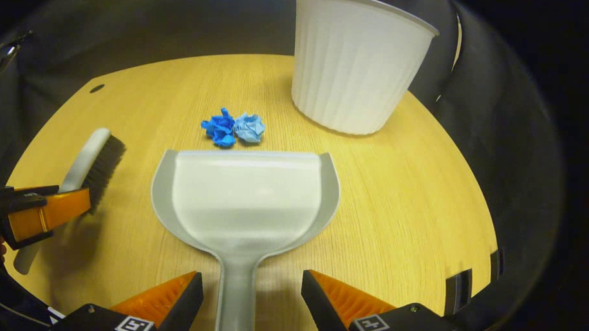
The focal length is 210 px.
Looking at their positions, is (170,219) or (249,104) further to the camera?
(249,104)

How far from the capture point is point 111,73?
1.402ft

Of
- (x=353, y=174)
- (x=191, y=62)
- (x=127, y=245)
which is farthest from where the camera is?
(x=191, y=62)

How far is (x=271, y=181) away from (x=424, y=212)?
0.766 ft

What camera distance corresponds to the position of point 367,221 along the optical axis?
23.4cm

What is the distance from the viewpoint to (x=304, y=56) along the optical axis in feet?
0.85

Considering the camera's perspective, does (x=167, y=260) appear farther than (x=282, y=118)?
No

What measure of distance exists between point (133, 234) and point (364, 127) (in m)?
0.36

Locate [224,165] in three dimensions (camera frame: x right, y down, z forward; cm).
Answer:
(-8.2, 0.0, 23.3)

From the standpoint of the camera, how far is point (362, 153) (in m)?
0.31

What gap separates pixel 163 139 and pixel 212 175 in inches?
4.86

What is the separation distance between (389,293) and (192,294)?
20.7cm

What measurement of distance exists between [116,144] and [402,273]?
1.445 ft

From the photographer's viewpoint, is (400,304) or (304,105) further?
(304,105)

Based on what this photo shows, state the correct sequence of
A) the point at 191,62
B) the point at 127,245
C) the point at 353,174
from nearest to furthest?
the point at 127,245, the point at 353,174, the point at 191,62

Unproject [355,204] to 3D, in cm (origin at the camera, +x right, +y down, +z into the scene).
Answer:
(7.7, 5.3, 24.7)

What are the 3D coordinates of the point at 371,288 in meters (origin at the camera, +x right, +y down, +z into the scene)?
(0.094, 0.146, 0.178)

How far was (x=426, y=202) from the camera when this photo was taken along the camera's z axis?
27.3 cm

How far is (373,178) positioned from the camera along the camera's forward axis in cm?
28.4

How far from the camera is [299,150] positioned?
0.29m

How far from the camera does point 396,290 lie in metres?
0.18

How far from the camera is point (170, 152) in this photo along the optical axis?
8.23 inches

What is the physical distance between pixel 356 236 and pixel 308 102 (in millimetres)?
230
